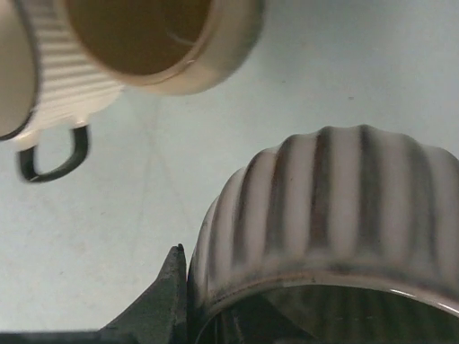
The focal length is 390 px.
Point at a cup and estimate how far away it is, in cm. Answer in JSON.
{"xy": [171, 45], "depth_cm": 24.6}
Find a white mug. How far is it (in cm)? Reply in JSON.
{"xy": [12, 83], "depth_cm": 23.0}
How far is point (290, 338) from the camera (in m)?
0.072
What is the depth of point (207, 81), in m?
0.195
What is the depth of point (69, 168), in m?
0.258
